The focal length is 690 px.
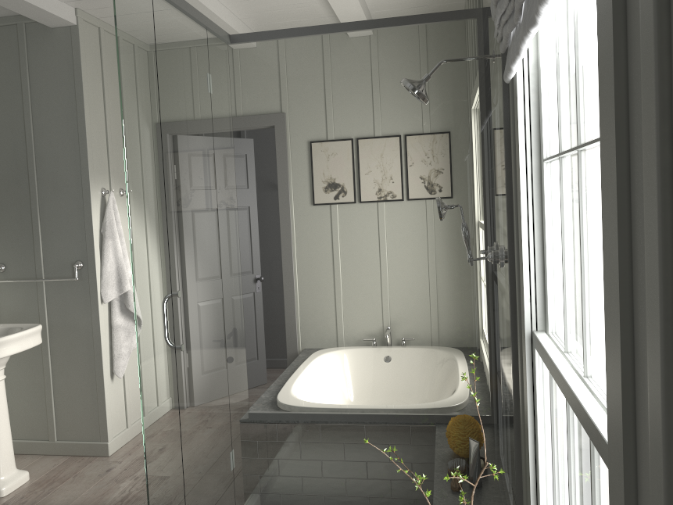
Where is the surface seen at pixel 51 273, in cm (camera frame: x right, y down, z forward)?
(-180, 13, 427)

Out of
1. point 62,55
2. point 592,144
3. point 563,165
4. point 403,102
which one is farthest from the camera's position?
point 62,55

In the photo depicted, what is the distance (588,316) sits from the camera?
1269mm

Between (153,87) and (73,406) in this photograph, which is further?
(73,406)

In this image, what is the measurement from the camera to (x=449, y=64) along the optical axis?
2.01 m

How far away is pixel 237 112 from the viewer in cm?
211

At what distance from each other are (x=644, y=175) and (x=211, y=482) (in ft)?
6.19

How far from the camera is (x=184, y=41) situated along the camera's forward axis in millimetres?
2122

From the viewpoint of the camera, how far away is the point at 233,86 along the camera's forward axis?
6.92ft

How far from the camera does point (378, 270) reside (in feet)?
6.84

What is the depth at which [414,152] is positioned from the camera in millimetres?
2043

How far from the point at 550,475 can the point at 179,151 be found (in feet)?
4.58

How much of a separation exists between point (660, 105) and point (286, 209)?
1.55m

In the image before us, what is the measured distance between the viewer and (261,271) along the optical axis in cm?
214

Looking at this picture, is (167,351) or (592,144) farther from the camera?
(167,351)

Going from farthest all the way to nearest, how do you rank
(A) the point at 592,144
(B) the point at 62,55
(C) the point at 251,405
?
(B) the point at 62,55 → (C) the point at 251,405 → (A) the point at 592,144

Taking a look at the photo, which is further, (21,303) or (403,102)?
(21,303)

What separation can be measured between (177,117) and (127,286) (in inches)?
95.6

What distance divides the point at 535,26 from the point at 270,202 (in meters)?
1.09

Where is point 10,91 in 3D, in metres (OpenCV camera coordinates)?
(-2.04, -1.01, 4.22)

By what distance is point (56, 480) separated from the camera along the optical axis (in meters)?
3.94

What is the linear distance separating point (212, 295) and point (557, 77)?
1216 millimetres

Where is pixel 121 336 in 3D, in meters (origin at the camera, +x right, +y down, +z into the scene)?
(-1.39, 0.54, 4.39)
